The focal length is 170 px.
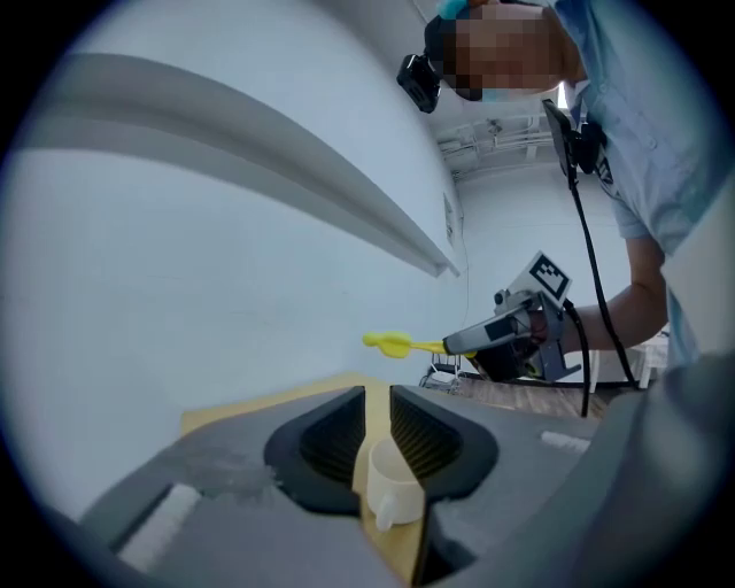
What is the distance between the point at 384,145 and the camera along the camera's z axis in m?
0.662

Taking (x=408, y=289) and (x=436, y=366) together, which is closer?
(x=408, y=289)

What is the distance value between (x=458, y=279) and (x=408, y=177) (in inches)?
68.09

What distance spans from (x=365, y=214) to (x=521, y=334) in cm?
80.3

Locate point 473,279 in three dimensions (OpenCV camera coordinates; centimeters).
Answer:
(136.0, -23.9, 209.0)

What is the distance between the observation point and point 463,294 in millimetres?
2161

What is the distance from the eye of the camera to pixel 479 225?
2065 millimetres

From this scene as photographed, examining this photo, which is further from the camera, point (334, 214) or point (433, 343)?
point (334, 214)

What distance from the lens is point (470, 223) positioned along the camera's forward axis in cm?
214.6

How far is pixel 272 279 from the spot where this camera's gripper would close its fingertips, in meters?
0.480

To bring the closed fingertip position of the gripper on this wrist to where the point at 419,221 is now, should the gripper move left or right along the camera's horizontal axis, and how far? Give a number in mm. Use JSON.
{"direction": "right", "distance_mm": 280}

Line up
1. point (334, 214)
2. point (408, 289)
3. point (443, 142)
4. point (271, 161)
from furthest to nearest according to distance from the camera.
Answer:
point (443, 142) → point (408, 289) → point (334, 214) → point (271, 161)

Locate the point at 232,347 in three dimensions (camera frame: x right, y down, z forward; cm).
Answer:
(-36.8, 13.3, 38.1)

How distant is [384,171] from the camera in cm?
65.5

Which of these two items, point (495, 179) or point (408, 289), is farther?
point (495, 179)

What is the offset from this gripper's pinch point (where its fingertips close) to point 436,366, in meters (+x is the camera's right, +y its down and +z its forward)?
(0.700, 0.690, 1.609)

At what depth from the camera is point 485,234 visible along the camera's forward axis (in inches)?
79.37

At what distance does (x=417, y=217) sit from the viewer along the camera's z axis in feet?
3.038

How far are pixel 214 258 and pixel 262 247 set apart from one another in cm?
13.6

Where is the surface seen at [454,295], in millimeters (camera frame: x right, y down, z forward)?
(1118, -27, 2192)

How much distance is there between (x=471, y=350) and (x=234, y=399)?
1.872 ft

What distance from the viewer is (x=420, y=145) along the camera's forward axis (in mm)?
1088

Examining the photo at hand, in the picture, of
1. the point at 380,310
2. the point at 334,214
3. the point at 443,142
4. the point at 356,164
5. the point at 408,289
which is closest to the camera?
the point at 356,164

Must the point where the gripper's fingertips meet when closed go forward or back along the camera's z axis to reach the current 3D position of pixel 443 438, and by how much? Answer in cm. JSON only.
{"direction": "back", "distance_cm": 5.2}

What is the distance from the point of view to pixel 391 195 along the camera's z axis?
695mm

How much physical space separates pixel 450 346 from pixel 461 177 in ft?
10.157

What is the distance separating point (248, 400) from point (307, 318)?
31.0cm
